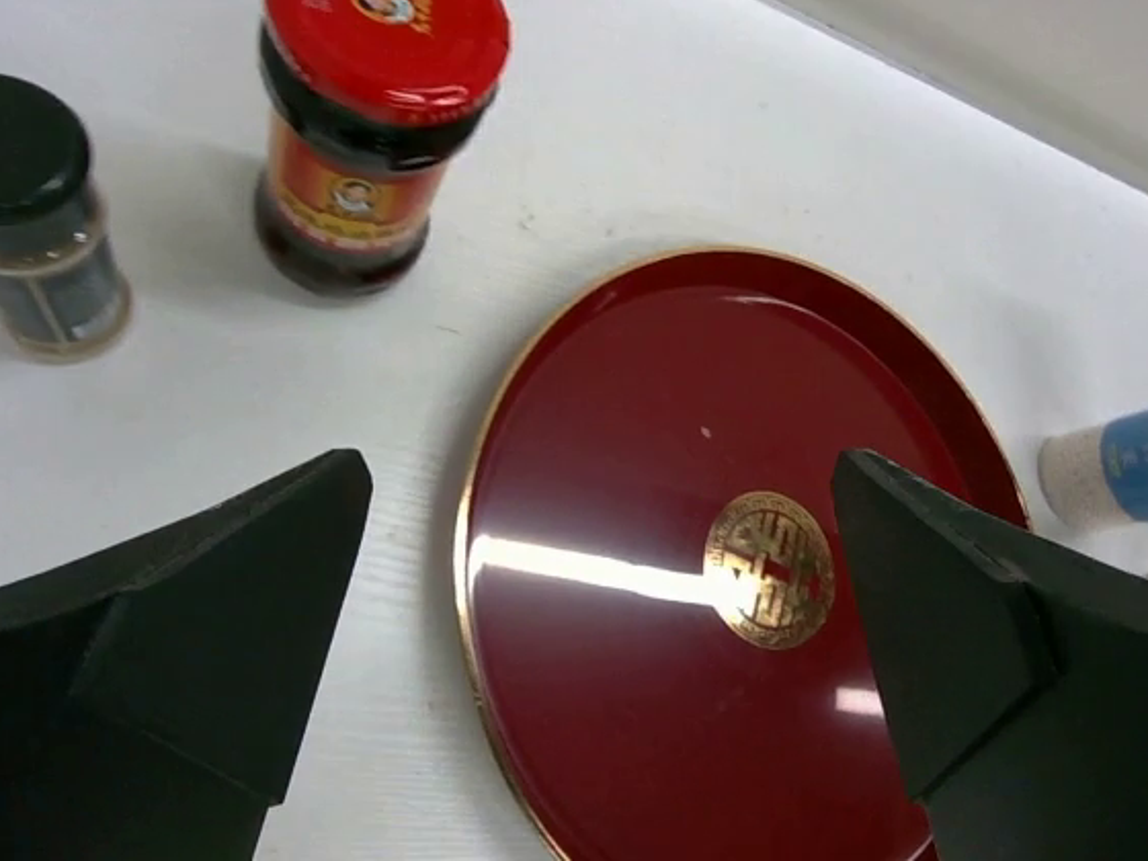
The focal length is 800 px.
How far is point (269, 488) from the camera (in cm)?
12.1
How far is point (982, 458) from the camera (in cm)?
42.4
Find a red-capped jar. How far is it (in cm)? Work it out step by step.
Location: (384, 39)
Opposite edges: (273, 100), (487, 106)
Size in pixels = sqrt((487 - 273)^2 + (106 - 100)^2) = 214 px
True size ≈ 5.7 cm
Distance = focal length * true size / size in pixels = 800 * 5.7 / 214 = 21.3 cm
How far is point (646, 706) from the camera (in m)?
0.32
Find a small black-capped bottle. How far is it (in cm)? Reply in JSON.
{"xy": [52, 277], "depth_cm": 22.5}
